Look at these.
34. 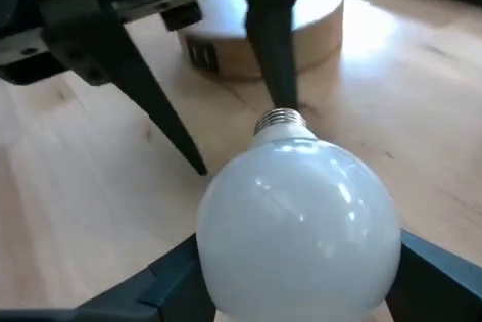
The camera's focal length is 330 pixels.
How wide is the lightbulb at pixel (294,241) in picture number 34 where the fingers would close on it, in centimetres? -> 5.1
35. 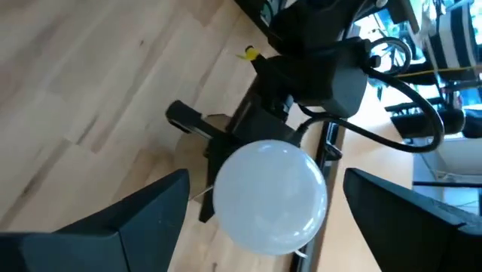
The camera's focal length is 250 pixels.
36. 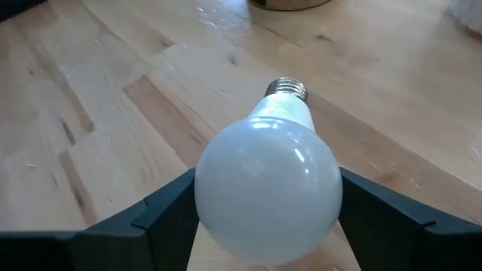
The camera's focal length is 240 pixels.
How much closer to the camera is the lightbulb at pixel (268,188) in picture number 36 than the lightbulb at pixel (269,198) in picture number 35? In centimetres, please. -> 5.5
